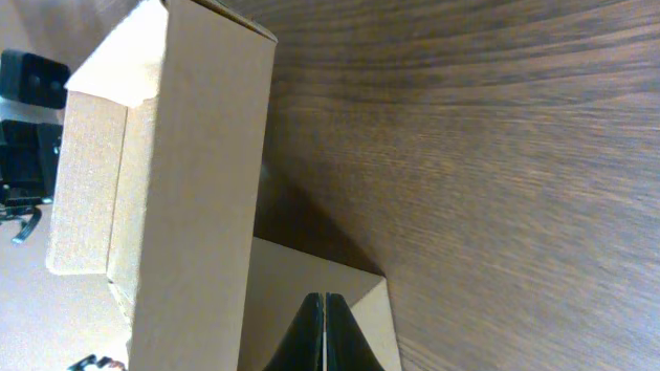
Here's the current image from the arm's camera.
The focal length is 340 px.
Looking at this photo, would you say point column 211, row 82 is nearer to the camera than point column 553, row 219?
Yep
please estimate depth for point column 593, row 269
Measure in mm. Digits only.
115
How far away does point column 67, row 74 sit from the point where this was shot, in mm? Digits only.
314
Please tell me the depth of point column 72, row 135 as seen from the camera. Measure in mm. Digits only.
248
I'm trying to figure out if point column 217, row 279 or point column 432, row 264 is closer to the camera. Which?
point column 217, row 279
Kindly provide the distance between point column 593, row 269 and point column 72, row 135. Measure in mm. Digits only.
317
